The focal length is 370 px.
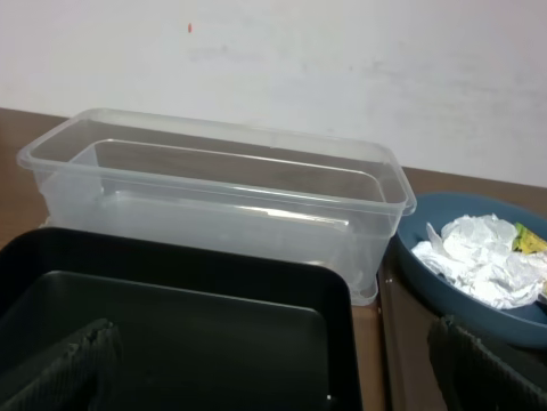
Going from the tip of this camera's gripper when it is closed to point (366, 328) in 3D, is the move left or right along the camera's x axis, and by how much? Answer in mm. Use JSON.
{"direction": "right", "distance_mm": 79}

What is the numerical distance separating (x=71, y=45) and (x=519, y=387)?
0.692m

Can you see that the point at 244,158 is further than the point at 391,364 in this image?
Yes

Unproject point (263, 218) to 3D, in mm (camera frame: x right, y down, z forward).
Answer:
(-8, 10, 295)

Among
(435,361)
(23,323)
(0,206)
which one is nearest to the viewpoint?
(435,361)

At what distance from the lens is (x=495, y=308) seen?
305 millimetres

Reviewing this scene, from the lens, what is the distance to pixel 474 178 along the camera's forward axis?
0.608m

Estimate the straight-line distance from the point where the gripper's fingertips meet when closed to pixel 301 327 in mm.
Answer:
218

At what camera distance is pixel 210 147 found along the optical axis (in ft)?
1.318

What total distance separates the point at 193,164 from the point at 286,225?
0.161 metres

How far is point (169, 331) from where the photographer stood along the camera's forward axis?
0.930 feet

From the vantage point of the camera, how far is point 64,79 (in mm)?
609

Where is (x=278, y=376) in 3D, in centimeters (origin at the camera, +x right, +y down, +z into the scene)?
(0.4, 12.1, 26.2)

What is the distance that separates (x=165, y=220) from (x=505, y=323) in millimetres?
277

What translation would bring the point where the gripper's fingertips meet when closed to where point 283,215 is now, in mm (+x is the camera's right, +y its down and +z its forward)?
(9, -26, 197)

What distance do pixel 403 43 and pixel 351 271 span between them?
1.216 feet

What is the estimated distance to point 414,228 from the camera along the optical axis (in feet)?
1.340

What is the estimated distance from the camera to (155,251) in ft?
1.026

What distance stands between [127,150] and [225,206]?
0.181 metres

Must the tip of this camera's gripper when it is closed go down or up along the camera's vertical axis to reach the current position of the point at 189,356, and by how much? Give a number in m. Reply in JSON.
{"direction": "down", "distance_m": 0.076}

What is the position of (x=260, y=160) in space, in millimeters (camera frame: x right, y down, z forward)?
(-14, -49, 402)

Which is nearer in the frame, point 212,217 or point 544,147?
point 212,217

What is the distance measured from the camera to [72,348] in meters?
0.079

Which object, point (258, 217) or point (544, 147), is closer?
point (258, 217)

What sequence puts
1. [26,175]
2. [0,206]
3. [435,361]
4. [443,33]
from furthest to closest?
1. [443,33]
2. [26,175]
3. [0,206]
4. [435,361]

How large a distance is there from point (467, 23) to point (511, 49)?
0.074 m

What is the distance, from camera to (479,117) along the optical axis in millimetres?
562
